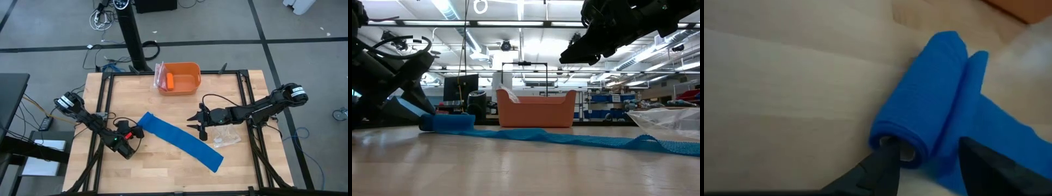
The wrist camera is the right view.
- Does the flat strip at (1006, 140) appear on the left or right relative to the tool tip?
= right
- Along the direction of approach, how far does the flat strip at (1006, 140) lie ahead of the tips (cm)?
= 8.6
